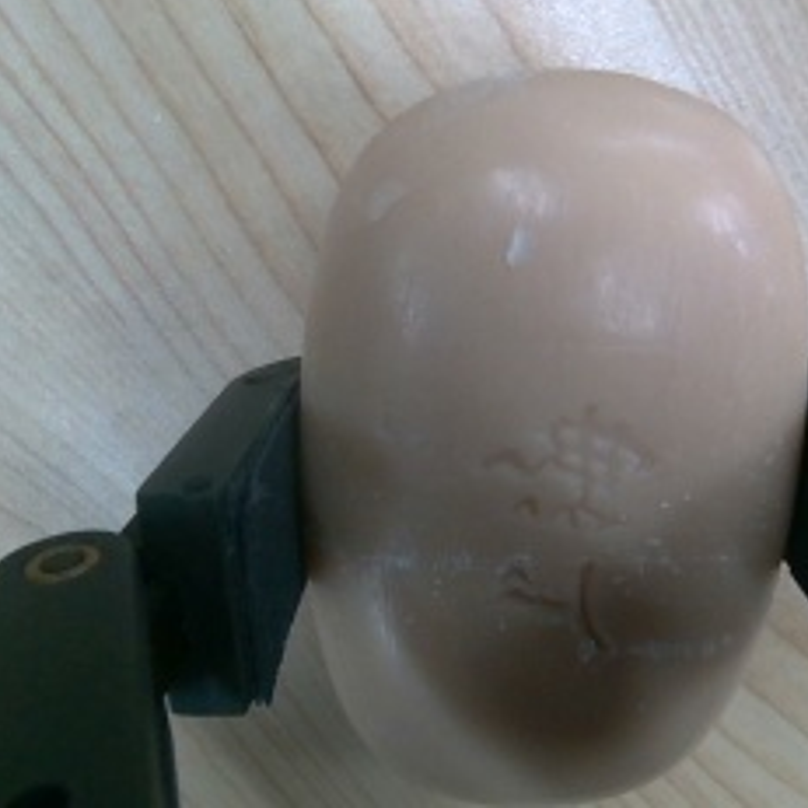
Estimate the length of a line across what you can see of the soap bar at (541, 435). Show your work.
Actual size ≈ 5.4 cm
Endpoints: (302, 435), (799, 435)
Apparent size = 799 − 302 = 497 px
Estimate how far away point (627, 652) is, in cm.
8.2
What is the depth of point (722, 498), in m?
0.079
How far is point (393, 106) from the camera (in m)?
0.102
